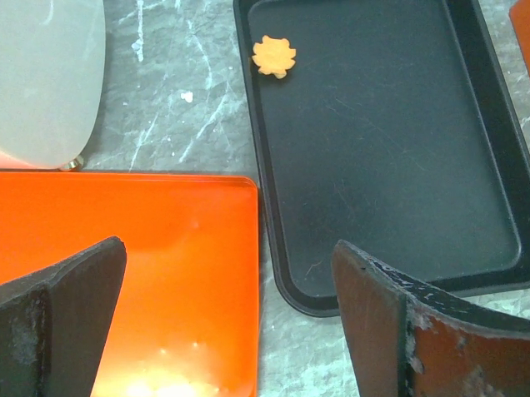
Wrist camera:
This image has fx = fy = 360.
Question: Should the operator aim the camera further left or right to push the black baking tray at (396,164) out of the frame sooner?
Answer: Left.

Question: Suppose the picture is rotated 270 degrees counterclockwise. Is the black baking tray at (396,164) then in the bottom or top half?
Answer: Bottom.

